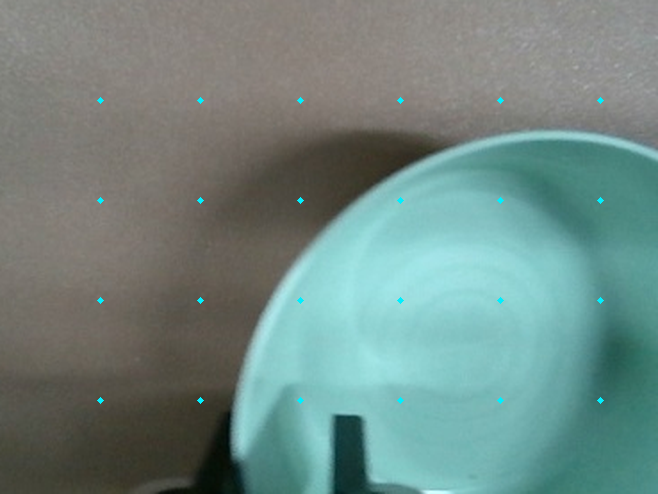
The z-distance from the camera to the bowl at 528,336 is 7.1 inches.
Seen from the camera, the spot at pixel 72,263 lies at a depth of 6.5 inches.
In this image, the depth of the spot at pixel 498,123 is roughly 6.8 inches.
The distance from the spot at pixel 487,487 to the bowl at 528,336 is 1.7 inches.
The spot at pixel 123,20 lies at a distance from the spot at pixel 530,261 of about 4.5 inches.
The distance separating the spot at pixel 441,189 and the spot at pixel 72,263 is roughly 3.5 inches.
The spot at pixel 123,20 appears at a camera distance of 6.1 inches.
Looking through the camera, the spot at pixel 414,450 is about 7.1 inches away.
